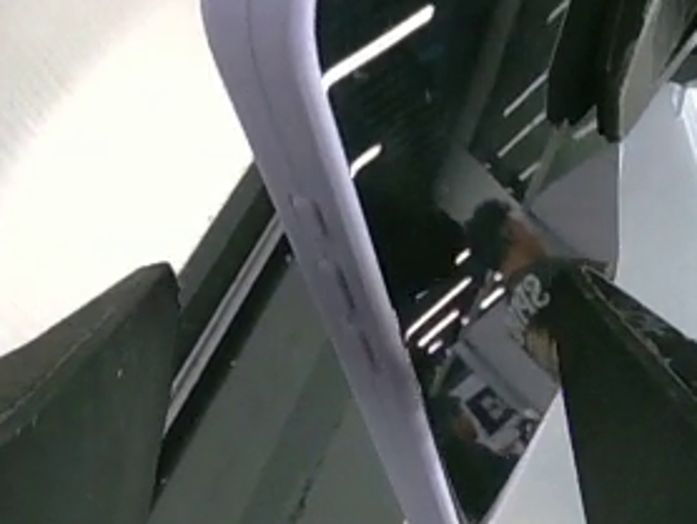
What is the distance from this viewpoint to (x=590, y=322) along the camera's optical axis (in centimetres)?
12.5

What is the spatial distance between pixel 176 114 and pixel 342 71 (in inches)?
9.26

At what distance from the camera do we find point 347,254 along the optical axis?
0.113 m

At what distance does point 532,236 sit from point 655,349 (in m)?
0.054

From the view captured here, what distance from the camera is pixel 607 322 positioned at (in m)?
0.117

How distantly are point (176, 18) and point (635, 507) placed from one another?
258 mm

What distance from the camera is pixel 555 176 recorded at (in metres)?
0.160

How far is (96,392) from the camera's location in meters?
0.107

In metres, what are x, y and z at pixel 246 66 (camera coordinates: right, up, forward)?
(-0.009, 0.018, 0.091)

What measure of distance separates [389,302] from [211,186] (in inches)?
8.73

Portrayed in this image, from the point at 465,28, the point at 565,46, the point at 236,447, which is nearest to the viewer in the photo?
the point at 465,28

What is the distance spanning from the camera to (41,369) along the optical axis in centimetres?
10.3

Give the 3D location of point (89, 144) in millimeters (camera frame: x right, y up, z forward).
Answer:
(-77, 35, 292)

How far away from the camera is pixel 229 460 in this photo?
1.114ft

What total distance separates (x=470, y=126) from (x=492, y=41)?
0.038ft

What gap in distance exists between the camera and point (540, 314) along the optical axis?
6.66 inches

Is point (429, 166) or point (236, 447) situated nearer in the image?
point (429, 166)

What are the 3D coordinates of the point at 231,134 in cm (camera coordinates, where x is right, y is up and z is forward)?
(-4.1, 4.5, 34.6)

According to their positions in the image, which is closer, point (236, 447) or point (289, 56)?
point (289, 56)

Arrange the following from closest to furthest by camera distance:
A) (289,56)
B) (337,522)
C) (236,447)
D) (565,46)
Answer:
1. (289,56)
2. (565,46)
3. (236,447)
4. (337,522)

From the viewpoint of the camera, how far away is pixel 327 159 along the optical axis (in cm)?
10.0

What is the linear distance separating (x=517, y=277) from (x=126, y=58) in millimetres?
188

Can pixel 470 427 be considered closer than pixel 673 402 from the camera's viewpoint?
No
